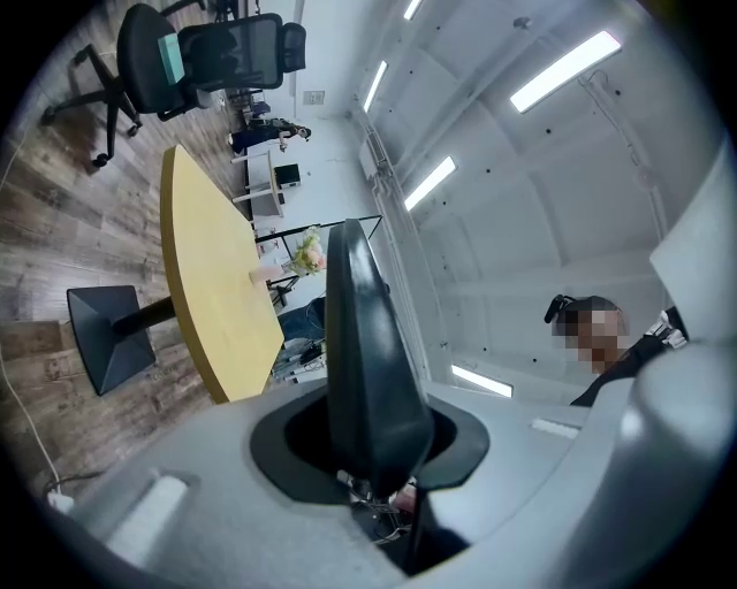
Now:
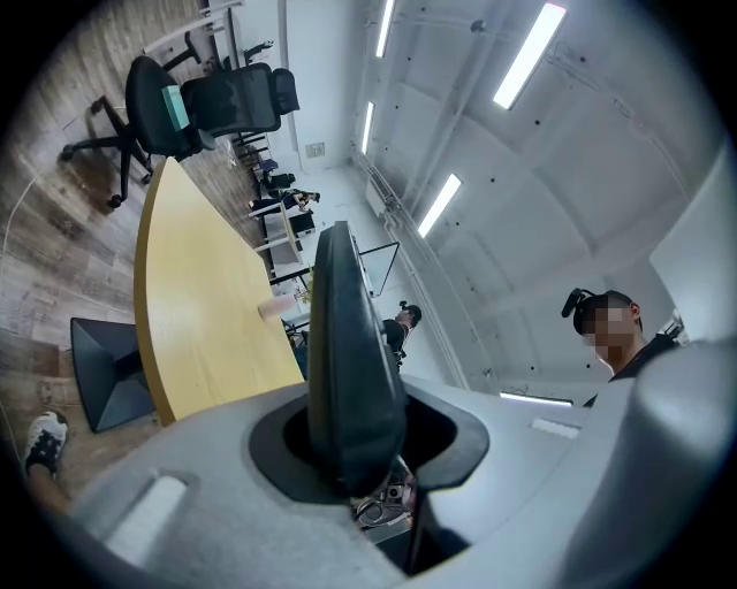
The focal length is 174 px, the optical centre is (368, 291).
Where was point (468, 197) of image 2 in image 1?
[460, 180]
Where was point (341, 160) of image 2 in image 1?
[339, 112]
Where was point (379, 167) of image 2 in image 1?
[378, 128]
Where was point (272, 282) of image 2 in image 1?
[256, 241]
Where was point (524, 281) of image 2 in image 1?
[493, 271]
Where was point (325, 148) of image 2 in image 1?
[324, 98]
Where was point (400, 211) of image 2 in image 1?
[390, 178]
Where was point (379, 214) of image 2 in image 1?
[369, 177]
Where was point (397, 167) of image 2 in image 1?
[397, 132]
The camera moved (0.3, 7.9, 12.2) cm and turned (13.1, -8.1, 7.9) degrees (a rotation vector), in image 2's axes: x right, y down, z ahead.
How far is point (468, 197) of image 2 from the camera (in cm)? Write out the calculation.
Match in image 1: (460, 180)
Lens distortion: too large to triangulate
Depth by eye ≈ 262.9 cm
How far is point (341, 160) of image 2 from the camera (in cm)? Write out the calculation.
Match in image 1: (339, 112)
Lens distortion: too large to triangulate
Depth by eye ≈ 464.5 cm
